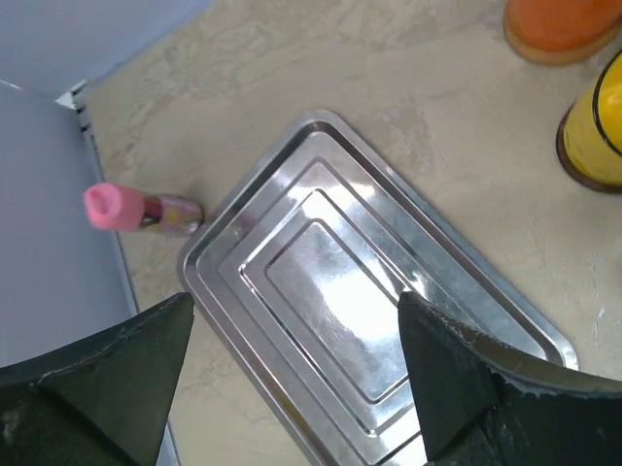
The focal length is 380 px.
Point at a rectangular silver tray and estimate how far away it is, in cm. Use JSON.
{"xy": [301, 267], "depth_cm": 39.6}
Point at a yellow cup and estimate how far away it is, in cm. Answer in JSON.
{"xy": [590, 128], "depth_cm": 24.7}
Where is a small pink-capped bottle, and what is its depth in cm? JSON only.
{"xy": [118, 208], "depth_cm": 32.9}
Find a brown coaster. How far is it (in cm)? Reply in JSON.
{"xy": [545, 57], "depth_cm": 31.8}
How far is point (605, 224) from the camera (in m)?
0.30
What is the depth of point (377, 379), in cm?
36.3
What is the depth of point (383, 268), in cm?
36.5
